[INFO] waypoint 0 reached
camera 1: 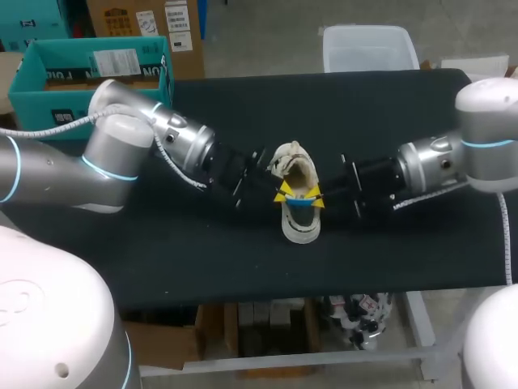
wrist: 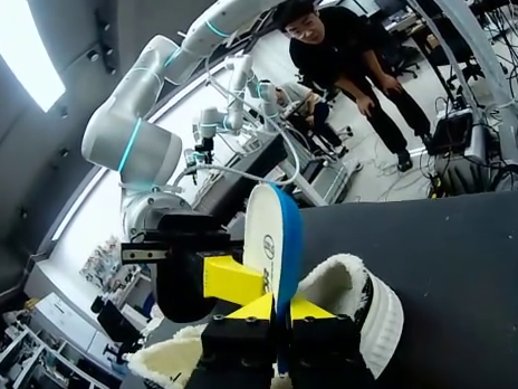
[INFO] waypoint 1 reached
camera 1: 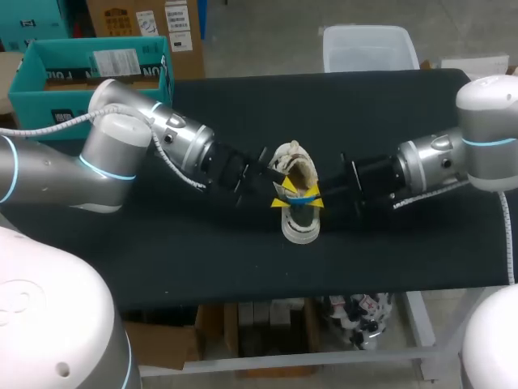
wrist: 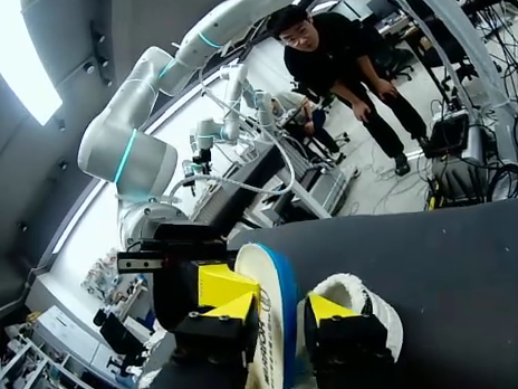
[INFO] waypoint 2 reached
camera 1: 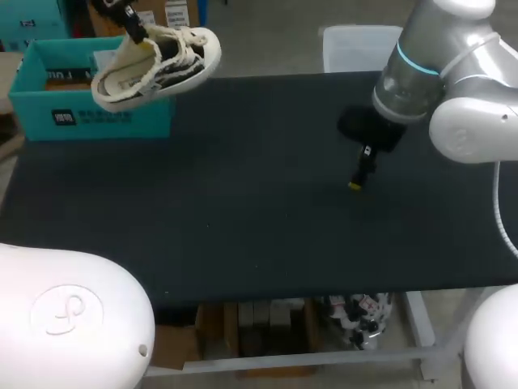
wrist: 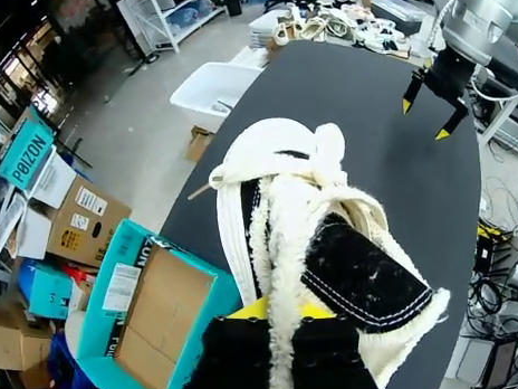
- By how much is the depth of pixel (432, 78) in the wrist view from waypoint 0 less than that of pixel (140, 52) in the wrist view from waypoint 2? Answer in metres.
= 0.59
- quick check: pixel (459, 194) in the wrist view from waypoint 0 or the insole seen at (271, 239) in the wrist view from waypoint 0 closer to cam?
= insole seen at (271, 239) in the wrist view from waypoint 0
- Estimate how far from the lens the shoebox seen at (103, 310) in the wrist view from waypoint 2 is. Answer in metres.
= 0.36
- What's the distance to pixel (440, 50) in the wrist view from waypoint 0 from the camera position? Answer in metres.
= 1.17
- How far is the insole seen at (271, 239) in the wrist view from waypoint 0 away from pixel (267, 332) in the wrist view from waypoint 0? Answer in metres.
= 0.05
